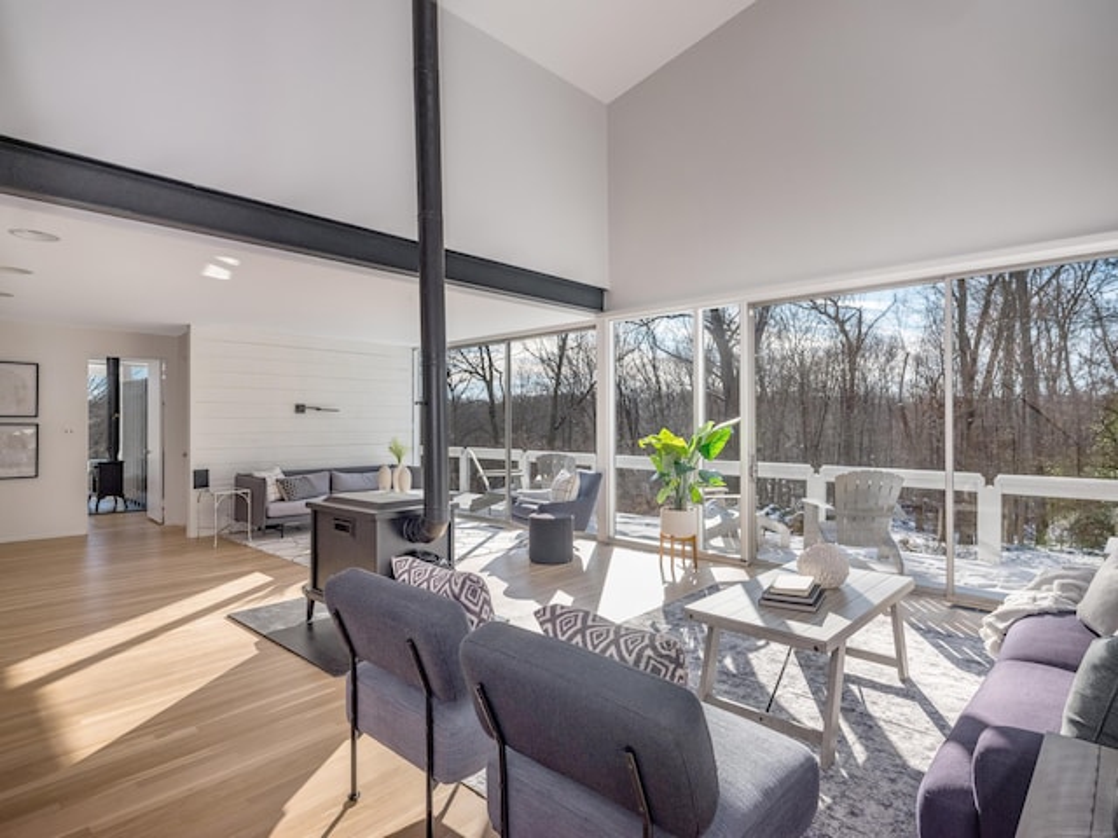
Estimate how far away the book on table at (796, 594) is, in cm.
280.1
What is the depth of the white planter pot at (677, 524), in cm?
553.1
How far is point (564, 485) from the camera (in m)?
6.322
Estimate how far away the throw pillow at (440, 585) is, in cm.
218.0
